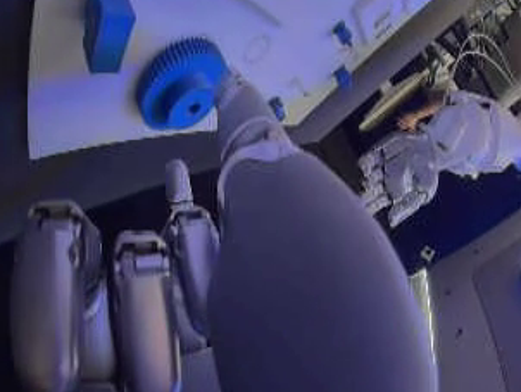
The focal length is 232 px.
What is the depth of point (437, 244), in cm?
201.9
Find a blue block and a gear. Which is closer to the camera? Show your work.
Blue block: pixel (109, 25), depth ≈ 6.1 cm
Gear: pixel (183, 82), depth ≈ 12.3 cm
Depths: 6.1 < 12.3
Answer: blue block
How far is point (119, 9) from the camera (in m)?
0.061
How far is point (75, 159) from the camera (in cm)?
14.8
